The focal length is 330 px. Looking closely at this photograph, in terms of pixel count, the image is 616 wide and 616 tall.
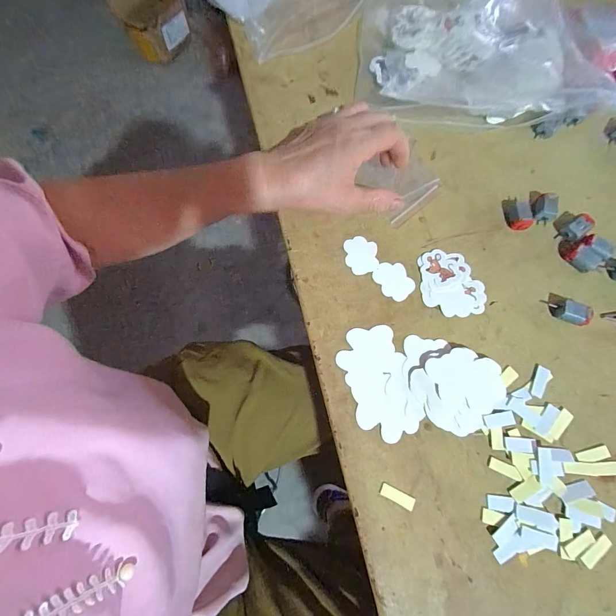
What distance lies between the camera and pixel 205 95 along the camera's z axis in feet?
4.934

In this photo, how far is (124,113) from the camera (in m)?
1.533

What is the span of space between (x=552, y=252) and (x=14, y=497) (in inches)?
18.80

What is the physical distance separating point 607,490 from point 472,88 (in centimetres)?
42.3

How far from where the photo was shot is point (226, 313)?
1.124 metres

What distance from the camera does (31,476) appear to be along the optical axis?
19.9 centimetres

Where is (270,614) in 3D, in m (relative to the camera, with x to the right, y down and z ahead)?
(-0.041, 0.340, 0.371)

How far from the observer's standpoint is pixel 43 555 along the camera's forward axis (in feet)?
0.633

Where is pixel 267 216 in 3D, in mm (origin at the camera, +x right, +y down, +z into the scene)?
(-139, -315, 1150)

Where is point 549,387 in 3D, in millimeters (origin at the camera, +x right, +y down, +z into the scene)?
(217, 71, 301)

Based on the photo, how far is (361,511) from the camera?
0.272 meters

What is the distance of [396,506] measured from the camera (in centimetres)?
27.3

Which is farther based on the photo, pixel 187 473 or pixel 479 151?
pixel 479 151

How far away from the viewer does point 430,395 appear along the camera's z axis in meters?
0.296

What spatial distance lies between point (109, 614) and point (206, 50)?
6.156 ft

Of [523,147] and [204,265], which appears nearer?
[523,147]

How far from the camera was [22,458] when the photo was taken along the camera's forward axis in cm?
19.8

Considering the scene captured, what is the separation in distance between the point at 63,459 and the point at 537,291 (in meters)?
0.421

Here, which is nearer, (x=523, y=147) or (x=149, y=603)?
(x=149, y=603)

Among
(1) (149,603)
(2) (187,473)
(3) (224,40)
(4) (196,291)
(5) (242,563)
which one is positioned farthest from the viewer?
(3) (224,40)

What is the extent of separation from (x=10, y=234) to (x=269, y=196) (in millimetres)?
198

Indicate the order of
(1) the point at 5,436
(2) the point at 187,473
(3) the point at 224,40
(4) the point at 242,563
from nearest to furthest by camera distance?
(1) the point at 5,436, (2) the point at 187,473, (4) the point at 242,563, (3) the point at 224,40

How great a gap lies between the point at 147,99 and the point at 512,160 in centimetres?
168.4
